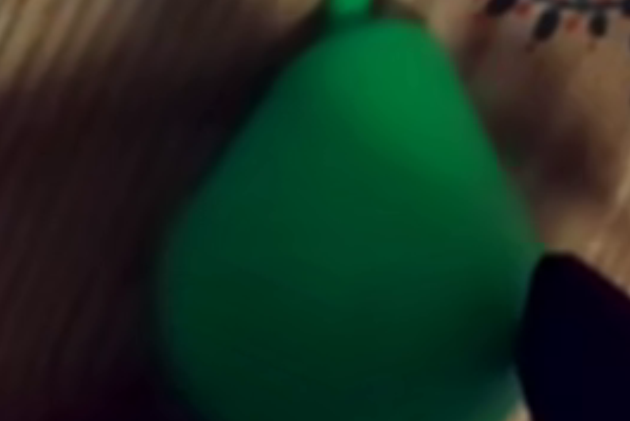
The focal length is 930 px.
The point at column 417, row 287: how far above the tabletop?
45mm

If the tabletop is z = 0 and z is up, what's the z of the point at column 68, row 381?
0mm

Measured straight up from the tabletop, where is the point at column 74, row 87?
0mm

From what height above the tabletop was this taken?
177mm

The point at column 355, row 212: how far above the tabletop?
42mm

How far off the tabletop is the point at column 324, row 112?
34mm

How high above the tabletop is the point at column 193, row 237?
29mm

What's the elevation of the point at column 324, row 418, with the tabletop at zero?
42mm

